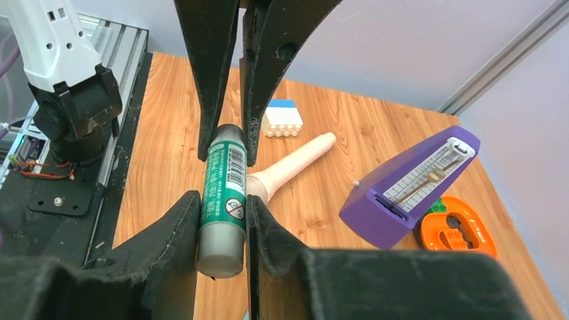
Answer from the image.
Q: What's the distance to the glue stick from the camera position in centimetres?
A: 12.9 cm.
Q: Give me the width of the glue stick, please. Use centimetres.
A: 1.7 cm.
